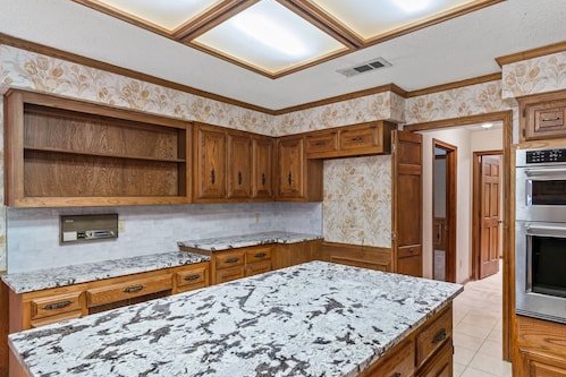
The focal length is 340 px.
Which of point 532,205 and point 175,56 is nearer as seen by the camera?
point 532,205

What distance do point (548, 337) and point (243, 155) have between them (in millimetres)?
3211

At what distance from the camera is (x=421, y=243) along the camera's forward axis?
3490 millimetres

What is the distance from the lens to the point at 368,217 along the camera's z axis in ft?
11.9

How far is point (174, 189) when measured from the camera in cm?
367

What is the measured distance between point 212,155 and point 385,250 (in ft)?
6.82

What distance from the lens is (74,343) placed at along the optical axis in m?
1.16

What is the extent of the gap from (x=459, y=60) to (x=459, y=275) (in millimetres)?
3644

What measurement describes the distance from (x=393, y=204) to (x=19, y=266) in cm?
316

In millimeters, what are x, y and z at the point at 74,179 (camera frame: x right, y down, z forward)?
(-1801, -74, 3087)

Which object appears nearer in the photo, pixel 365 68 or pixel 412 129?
pixel 365 68

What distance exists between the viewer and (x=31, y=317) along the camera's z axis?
2.33 metres

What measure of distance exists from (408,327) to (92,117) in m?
3.12

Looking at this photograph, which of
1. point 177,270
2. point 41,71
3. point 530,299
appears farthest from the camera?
point 177,270

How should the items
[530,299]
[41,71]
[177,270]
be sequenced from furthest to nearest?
[177,270] → [41,71] → [530,299]

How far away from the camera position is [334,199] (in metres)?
4.02

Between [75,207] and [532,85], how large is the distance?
12.3 ft

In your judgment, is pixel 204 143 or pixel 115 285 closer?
pixel 115 285

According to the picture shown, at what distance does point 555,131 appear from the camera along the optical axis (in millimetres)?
2166

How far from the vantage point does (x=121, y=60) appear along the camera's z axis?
277 cm

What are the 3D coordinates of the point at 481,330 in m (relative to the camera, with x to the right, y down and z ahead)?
(2.14, 1.53, 3.41)

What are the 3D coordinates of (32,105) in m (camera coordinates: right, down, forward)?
(-1.96, -0.65, 2.85)

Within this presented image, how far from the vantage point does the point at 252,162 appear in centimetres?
404
